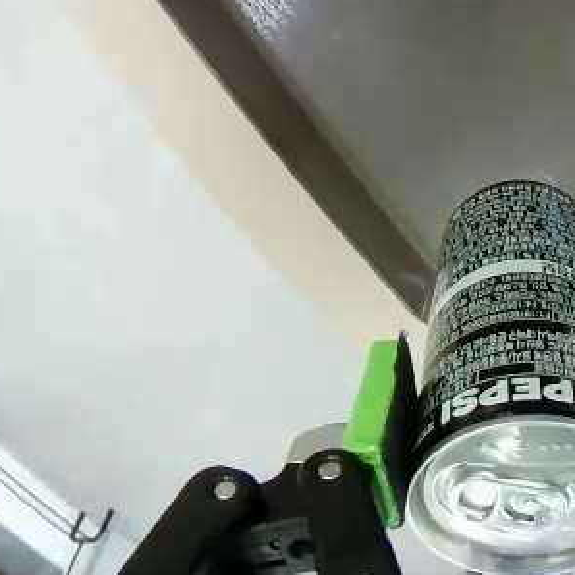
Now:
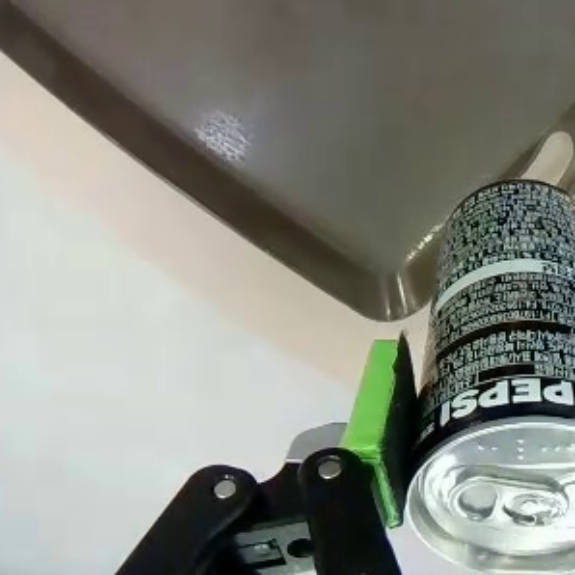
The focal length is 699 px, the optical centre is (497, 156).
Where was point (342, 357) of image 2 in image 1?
[369, 335]
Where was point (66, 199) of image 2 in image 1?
[131, 97]
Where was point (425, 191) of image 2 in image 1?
hidden
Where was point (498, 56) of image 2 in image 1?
out of view
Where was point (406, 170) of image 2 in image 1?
hidden
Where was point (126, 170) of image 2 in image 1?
[209, 93]
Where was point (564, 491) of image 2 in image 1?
moved
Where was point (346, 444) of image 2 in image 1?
on the gripper
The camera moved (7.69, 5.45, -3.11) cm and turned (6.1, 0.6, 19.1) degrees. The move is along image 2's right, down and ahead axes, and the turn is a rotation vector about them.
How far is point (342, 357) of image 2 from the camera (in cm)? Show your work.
In image 1: (369, 335)
Lens distortion: too large to triangulate
Estimated depth ≈ 51.8 cm
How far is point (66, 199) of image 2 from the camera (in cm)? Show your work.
In image 1: (131, 97)
Lens distortion: too large to triangulate
Estimated depth ≈ 44.0 cm
